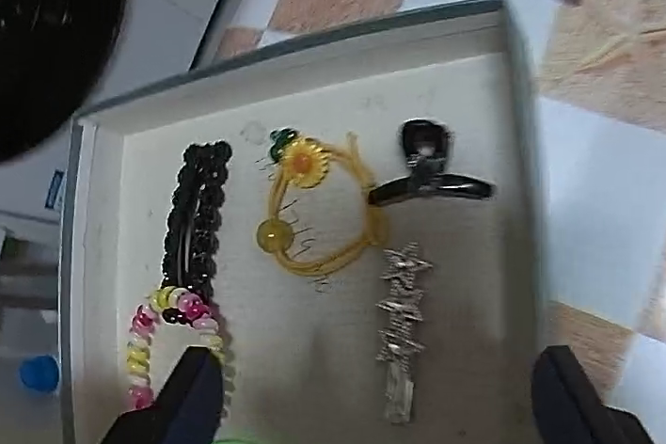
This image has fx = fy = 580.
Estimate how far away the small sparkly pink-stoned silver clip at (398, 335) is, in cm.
21.1
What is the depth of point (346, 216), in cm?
21.8
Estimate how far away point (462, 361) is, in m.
0.19
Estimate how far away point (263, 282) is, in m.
0.23
